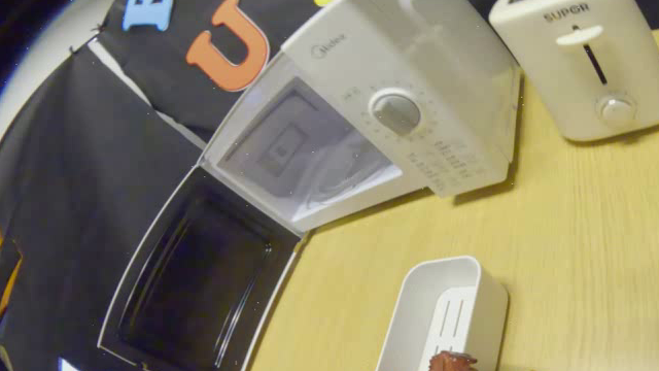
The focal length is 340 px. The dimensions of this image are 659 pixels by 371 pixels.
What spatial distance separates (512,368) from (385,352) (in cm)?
8.7

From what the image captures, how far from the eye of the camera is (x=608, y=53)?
0.557 feet

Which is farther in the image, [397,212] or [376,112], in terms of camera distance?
[397,212]

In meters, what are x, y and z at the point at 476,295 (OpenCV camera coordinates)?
(0.083, 0.071, 0.164)

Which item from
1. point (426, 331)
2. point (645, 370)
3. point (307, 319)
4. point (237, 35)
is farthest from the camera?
point (237, 35)

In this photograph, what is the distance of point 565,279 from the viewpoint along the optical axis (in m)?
0.169

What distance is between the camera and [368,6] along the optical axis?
215 mm

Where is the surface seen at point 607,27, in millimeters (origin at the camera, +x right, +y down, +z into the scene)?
(183, -156, 158)

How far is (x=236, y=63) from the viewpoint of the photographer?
0.918 meters

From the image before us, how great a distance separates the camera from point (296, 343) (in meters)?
0.374

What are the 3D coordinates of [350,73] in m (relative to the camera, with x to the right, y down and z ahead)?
(0.010, -0.101, 0.250)

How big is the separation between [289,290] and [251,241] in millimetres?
106

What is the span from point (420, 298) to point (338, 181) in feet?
0.794

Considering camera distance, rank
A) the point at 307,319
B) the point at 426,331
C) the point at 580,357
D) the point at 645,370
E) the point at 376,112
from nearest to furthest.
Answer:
the point at 645,370 → the point at 580,357 → the point at 426,331 → the point at 376,112 → the point at 307,319

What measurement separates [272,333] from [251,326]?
38 mm

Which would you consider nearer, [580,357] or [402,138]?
[580,357]

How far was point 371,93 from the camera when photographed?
25.8cm

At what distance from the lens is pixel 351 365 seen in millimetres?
271

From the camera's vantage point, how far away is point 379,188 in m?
0.406

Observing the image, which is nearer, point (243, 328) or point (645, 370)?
point (645, 370)

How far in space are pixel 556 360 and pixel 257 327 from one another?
0.431 meters

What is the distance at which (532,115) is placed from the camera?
0.349m

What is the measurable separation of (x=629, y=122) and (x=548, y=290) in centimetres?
19.2
